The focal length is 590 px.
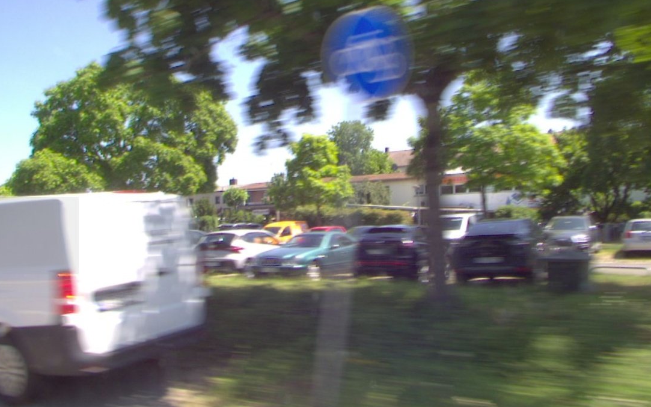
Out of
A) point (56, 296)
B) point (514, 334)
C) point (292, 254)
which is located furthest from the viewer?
point (292, 254)

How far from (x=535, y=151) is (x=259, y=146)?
2179 cm

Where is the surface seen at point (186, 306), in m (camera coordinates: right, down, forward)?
(-1.46, 1.03, 6.06)

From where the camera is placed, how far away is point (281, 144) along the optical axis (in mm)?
9085

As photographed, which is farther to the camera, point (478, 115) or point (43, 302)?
point (478, 115)

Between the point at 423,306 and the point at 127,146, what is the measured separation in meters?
41.2

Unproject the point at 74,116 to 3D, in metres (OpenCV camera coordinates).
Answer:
(-17.72, -5.92, 41.28)

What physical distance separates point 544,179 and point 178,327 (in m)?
25.8

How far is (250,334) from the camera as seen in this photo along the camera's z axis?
6.74m

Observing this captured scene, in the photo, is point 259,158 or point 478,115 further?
point 478,115

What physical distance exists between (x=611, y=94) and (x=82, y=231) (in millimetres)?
9927

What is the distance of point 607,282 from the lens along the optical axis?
46.4ft

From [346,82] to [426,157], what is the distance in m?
2.97

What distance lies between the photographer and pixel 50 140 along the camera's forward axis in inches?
1680

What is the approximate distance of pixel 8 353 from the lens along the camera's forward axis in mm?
5153

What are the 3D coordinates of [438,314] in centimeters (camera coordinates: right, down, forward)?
(121, 115, 633)

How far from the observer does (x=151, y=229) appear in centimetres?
577

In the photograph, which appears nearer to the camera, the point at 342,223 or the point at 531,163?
the point at 531,163

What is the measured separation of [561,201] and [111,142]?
34622mm

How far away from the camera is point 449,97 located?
6.96 metres

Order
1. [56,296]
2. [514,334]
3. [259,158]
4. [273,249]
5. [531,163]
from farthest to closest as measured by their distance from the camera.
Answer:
[531,163] → [273,249] → [259,158] → [514,334] → [56,296]

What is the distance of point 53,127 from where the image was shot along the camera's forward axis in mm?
41593

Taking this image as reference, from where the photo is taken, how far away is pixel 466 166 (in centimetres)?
2940
